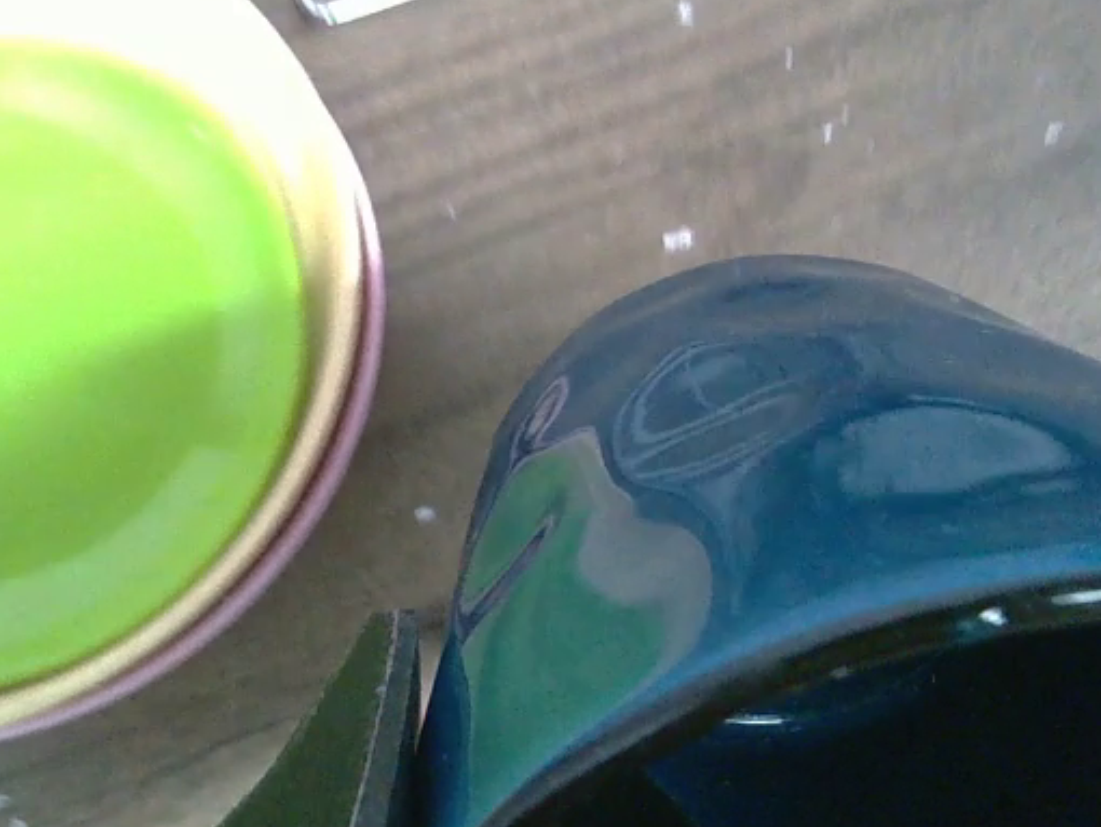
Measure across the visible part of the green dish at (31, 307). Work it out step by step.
True size ≈ 15.0 cm
Opposite edges: (29, 42), (29, 676)
Size in the image = 676 - 42 = 634 px
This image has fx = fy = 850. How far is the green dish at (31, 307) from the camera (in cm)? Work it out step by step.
Depth = focal length · true size / size in the image = 850 · 15.0 / 634 = 20.1 cm
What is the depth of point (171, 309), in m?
0.201
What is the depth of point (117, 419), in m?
0.198
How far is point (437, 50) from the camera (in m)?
0.258
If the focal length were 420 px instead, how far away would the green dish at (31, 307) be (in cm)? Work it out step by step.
Depth = focal length · true size / size in the image = 420 · 15.0 / 634 = 9.9 cm
